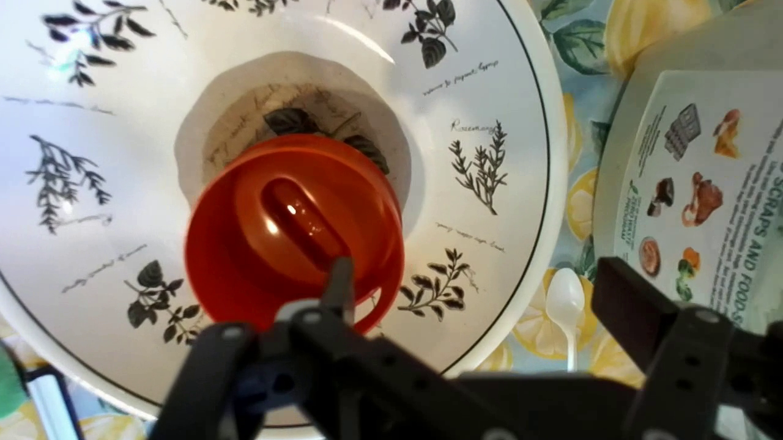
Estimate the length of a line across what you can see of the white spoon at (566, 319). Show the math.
Actual span ~ 2.7 cm
Endpoints: (549, 319), (583, 319)
Span in pixels = 583 - 549 = 34 px
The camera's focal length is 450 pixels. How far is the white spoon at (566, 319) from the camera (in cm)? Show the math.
Distance from the camera = focal length * actual span / span in pixels = 450 * 2.7 / 34 = 35.7 cm
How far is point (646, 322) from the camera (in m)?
0.129
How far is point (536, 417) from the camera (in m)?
0.084
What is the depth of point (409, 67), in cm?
27.7
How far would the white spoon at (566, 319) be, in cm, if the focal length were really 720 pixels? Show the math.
Distance from the camera = focal length * actual span / span in pixels = 720 * 2.7 / 34 = 57.2 cm
